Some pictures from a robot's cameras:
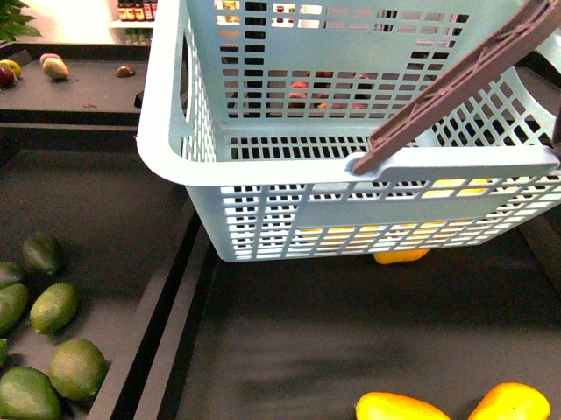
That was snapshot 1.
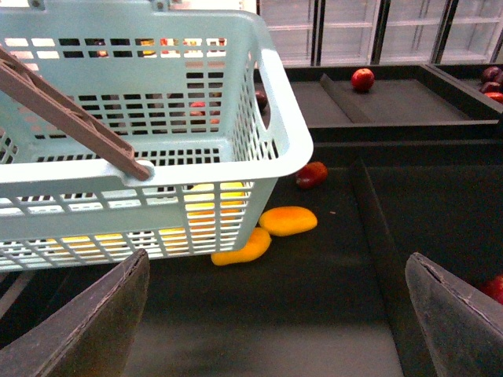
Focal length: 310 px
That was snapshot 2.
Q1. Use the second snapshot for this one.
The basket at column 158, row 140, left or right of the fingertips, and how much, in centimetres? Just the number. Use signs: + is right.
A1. -15

